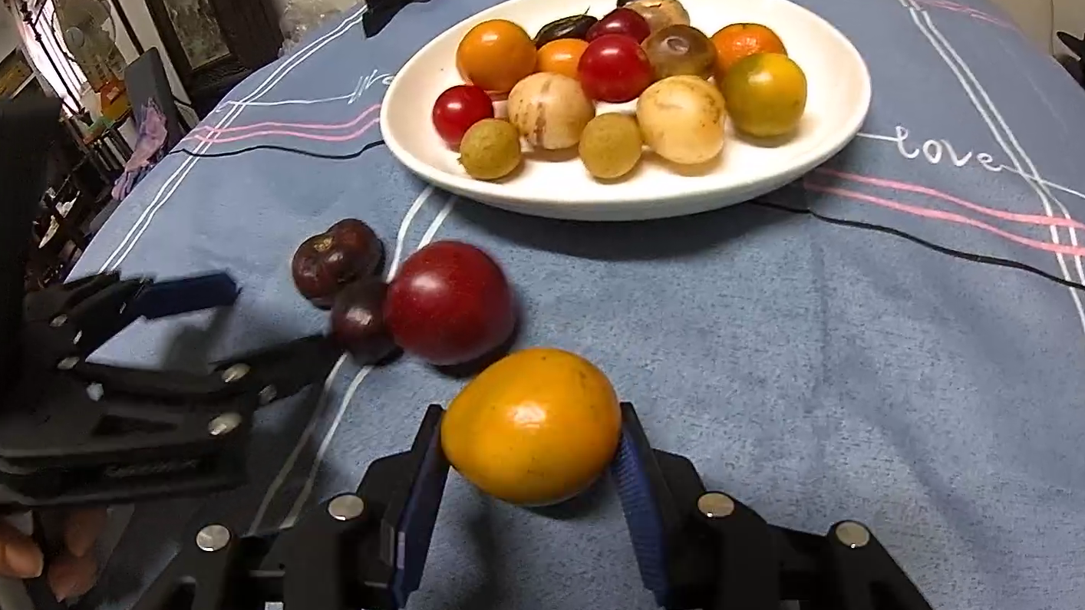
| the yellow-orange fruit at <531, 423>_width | 3.8 centimeters |
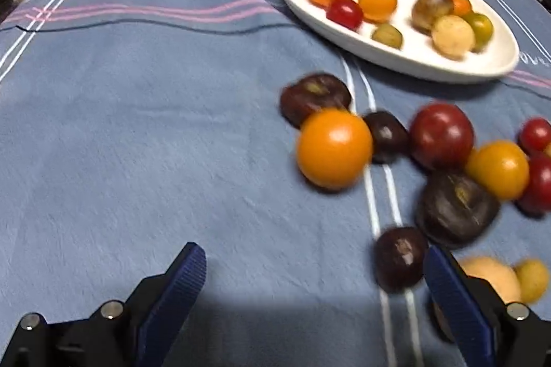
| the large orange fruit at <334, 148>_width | 3.7 centimeters |
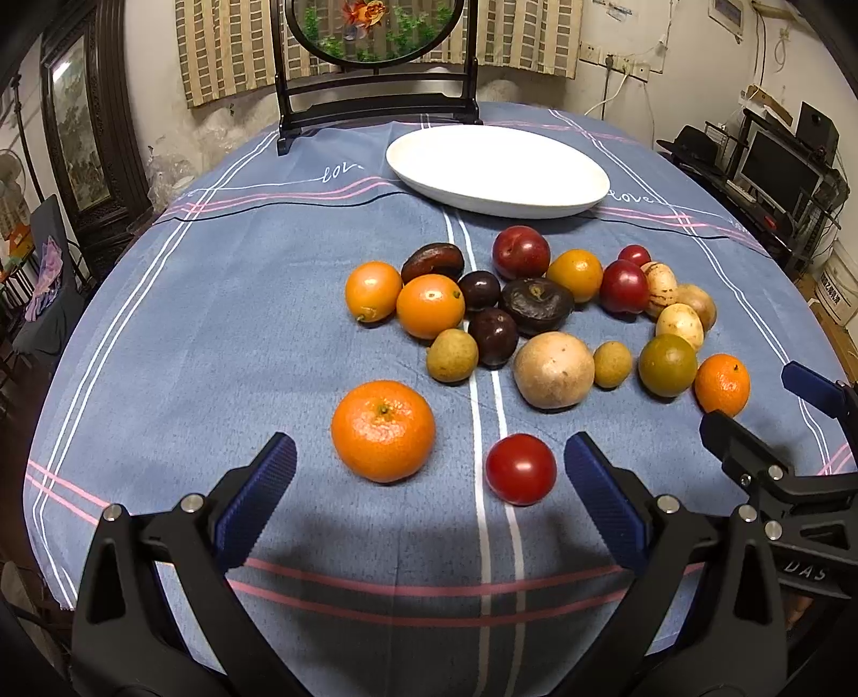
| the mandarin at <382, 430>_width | 4.3 centimeters |
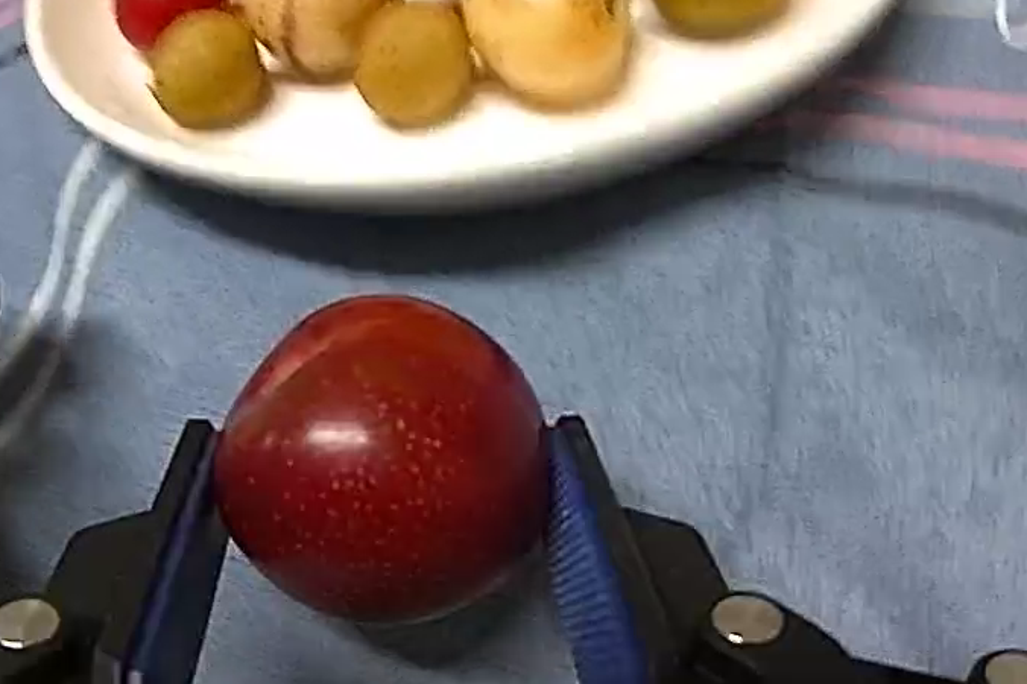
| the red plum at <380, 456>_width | 3.9 centimeters |
